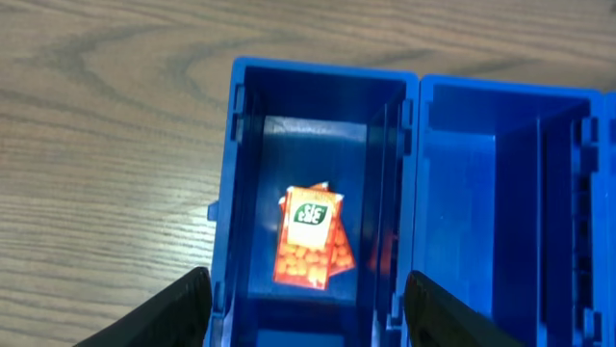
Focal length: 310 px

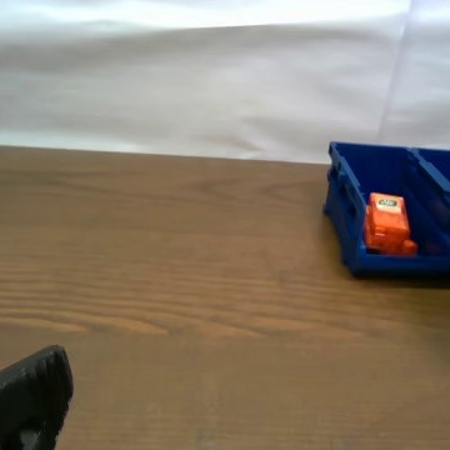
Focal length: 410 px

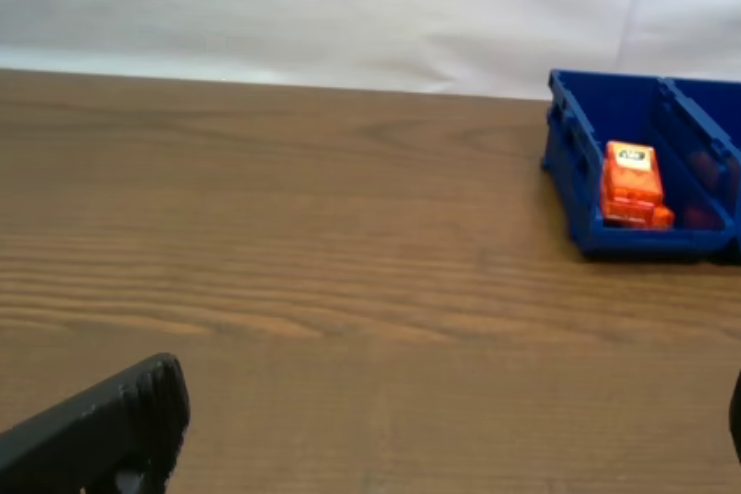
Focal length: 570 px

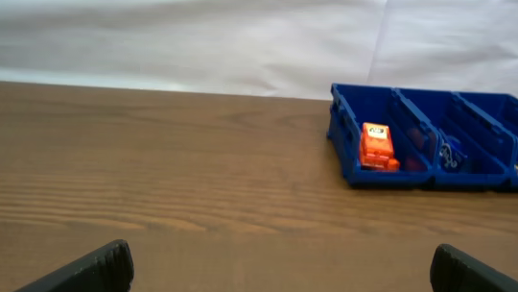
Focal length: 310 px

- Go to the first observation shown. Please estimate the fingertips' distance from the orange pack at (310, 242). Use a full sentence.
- The orange pack at (310, 242) lies roughly 0.092 m from the fingertips.
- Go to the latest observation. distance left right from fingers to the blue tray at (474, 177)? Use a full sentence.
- Lining my fingers up with the blue tray at (474, 177) takes a sideways move of 0.228 m to the right.
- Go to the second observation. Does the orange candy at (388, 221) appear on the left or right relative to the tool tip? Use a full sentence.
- The lateral correction needed for the orange candy at (388, 221) is to the right.
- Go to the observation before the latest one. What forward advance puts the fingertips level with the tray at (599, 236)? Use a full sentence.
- Measured along the approach axis, the fingertips are short of the tray at (599, 236) by 0.251 m.
